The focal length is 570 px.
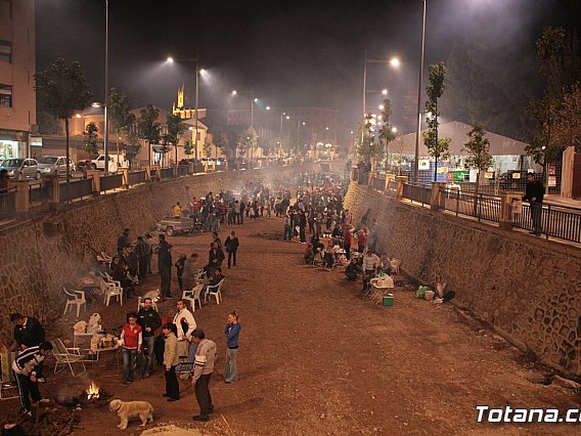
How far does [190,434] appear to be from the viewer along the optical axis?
26.5 ft

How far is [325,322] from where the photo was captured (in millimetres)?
14102

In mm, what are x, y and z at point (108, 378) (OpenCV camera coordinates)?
(-3258, 2874, 10346)

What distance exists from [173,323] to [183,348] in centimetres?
47

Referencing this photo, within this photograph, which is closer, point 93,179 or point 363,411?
point 363,411

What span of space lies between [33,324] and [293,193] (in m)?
50.1

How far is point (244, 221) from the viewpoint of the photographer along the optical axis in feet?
117

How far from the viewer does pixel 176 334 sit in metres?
9.64

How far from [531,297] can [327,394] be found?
5.28m

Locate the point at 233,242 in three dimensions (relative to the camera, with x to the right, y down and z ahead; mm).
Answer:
(-2062, 874, 20862)

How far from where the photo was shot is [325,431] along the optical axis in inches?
333

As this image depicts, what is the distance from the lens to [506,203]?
14.2 meters

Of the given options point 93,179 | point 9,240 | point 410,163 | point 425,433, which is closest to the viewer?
point 425,433

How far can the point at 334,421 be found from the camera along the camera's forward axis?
877 cm

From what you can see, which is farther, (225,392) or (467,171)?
(467,171)

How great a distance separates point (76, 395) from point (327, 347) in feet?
16.9

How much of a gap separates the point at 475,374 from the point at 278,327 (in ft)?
15.7

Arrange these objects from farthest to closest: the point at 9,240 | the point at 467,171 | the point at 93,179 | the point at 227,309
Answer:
the point at 467,171
the point at 93,179
the point at 227,309
the point at 9,240

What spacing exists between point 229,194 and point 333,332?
25.6 metres

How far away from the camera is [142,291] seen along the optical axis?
16.9m

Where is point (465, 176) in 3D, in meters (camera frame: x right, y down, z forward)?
(9.33, -2.20, 30.24)

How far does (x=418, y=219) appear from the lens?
70.6 ft

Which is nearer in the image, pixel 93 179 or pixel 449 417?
pixel 449 417
